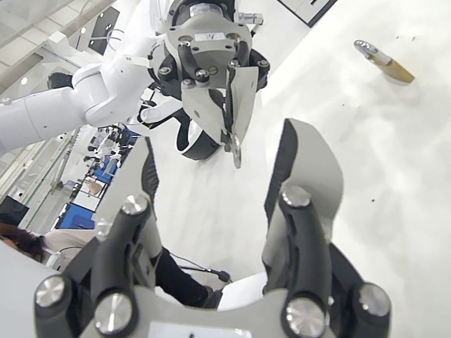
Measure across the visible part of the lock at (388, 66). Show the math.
Physical size ≈ 6.9 cm
Edge pixels: (355, 40), (409, 83)
Apparent size = √((409 - 355)² + (83 - 40)²) = 69 px
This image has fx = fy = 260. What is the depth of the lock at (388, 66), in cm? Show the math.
Depth = focal length × physical size / apparent size = 260 × 6.9 / 69 = 26.0 cm
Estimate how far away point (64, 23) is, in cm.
516.2
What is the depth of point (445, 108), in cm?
21.1
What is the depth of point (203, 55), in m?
0.208
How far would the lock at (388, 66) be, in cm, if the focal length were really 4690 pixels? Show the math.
Depth = focal length × physical size / apparent size = 4690 × 6.9 / 69 = 469.0 cm
